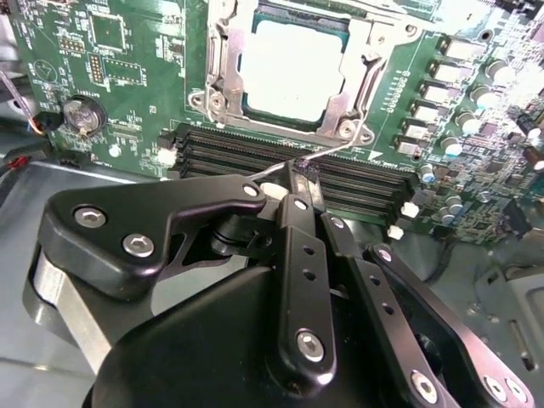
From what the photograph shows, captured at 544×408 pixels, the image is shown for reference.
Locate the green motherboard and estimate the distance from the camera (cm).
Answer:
[119,76], 17.8 cm

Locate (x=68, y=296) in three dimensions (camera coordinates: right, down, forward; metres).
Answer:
(-0.042, 0.019, 0.069)

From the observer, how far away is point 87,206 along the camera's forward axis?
0.246ft

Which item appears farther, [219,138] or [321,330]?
[219,138]

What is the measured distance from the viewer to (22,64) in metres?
0.197

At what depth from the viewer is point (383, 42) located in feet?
0.481

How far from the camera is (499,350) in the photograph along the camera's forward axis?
171 mm

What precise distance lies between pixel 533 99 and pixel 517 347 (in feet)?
0.395

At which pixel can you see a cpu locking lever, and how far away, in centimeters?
[323, 152], 18.1 centimeters

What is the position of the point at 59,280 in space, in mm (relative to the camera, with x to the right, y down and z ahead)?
(-45, 16, 70)

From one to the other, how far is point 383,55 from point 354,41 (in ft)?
0.052

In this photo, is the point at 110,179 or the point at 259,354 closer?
the point at 259,354

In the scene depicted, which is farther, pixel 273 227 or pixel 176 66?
pixel 176 66

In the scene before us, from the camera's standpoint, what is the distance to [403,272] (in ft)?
0.369

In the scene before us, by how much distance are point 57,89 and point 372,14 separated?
17.2 cm

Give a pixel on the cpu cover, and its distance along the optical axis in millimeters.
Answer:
(223, 76), 164 millimeters

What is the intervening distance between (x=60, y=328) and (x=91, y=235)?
0.085ft

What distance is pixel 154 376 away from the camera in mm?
53

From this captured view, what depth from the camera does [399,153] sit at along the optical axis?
0.188 metres

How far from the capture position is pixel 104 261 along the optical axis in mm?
66
